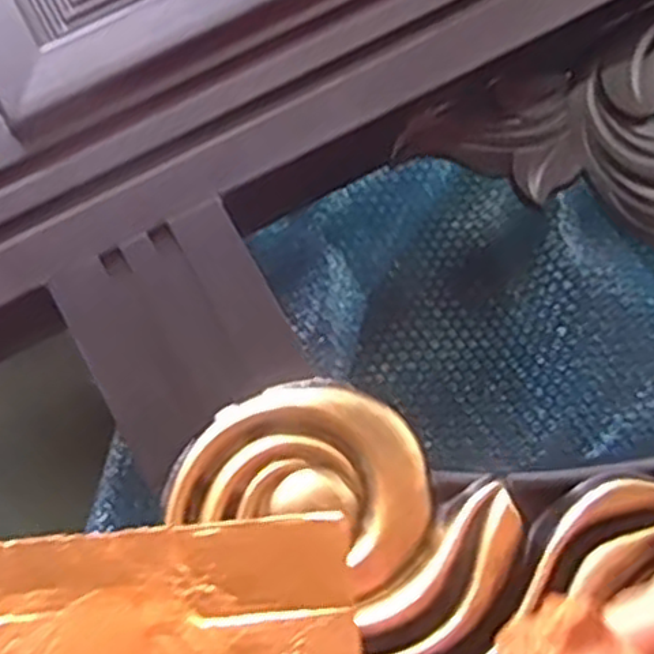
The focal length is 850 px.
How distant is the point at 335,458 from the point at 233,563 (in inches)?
5.32

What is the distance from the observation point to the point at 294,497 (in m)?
0.402

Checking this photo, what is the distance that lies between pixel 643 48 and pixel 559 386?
321 millimetres

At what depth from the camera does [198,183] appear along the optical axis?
454 millimetres

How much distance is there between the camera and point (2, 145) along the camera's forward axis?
0.458 m

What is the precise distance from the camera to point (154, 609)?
27.4 cm

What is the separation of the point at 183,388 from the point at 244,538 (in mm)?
157

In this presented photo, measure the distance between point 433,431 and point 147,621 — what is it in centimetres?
49.3

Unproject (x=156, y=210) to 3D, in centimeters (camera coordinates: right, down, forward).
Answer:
(-9.1, -6.1, 45.1)

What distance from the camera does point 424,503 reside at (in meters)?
0.406

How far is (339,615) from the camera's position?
0.895ft

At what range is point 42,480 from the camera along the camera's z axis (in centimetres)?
70.3

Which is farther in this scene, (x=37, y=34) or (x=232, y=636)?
(x=37, y=34)

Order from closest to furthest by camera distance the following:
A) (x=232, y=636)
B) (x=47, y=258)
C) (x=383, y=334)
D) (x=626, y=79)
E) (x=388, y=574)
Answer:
(x=232, y=636) → (x=388, y=574) → (x=47, y=258) → (x=626, y=79) → (x=383, y=334)

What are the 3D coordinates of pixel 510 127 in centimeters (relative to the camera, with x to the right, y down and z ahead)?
(10.4, -11.3, 49.6)

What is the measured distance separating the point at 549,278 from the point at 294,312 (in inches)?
9.45

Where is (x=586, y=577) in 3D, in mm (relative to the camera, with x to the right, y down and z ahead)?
(121, 117, 396)

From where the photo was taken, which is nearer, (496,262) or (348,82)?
(348,82)

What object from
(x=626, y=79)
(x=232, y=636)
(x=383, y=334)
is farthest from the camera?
(x=383, y=334)

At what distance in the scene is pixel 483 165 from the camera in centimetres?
49.3

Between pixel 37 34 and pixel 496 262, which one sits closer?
pixel 37 34

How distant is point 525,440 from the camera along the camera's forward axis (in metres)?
0.739

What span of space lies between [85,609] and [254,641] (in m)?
0.056
